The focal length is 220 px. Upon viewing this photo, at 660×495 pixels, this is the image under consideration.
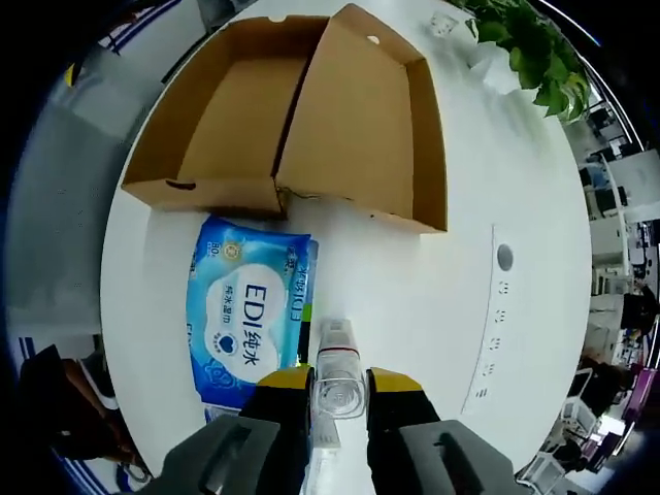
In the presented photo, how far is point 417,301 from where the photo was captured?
0.764 feet

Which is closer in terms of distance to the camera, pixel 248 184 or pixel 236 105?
pixel 248 184

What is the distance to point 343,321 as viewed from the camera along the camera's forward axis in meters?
0.208

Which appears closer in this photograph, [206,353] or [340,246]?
[206,353]

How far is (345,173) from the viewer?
0.166 meters

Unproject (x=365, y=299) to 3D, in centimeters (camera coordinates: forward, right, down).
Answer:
(22.4, 2.8, 3.5)

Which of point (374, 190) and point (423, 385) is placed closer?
point (374, 190)

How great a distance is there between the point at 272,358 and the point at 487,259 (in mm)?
289

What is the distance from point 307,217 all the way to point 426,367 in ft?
0.738

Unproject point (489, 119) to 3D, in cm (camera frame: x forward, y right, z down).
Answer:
(27.3, 29.1, -28.6)

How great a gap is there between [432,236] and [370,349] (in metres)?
0.147

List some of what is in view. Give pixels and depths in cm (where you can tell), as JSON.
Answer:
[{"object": "shoe box", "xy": [300, 125], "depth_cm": 13.2}, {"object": "white worktop", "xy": [433, 310], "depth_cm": 23.6}, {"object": "small clear bottle", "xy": [337, 376]}]

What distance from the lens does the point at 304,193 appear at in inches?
5.49

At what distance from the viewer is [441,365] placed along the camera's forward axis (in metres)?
0.236

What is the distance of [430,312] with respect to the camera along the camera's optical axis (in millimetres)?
235

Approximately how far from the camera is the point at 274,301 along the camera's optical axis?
0.577ft

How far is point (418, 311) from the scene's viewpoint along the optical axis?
0.764ft

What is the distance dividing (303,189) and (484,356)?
31.9 centimetres
